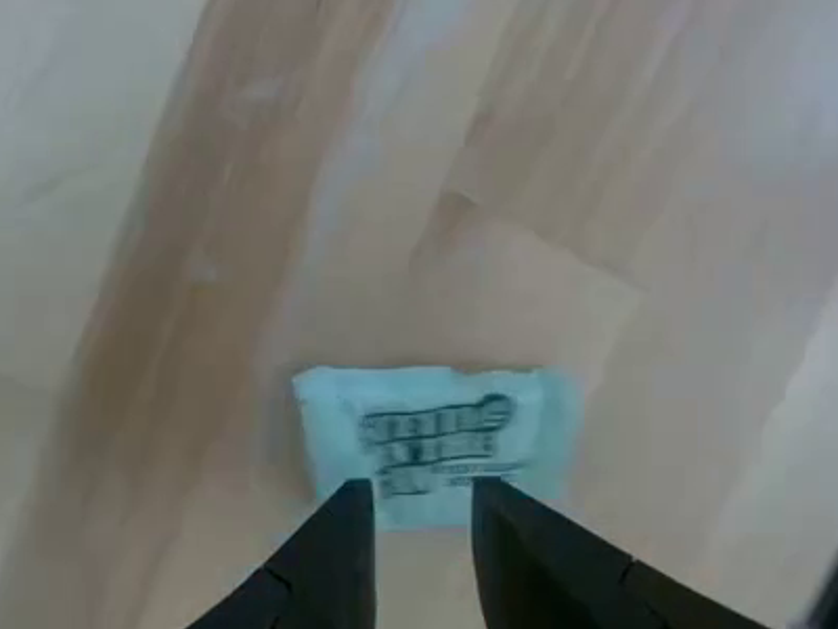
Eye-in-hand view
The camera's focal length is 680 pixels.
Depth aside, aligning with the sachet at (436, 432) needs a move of 0.6 centimetres right and 0.1 centimetres up.
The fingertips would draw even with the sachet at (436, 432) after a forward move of 2.5 centimetres.
